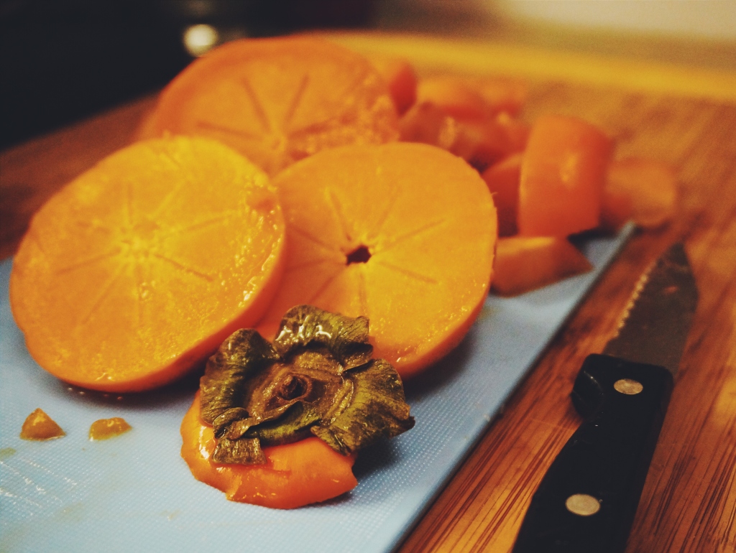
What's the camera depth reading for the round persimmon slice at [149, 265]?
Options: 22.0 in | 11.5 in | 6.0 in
11.5 in
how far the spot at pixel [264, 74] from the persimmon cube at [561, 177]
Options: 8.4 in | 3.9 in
3.9 in
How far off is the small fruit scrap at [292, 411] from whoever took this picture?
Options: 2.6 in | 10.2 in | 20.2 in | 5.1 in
10.2 in
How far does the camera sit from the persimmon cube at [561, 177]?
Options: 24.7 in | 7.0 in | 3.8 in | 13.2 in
13.2 in
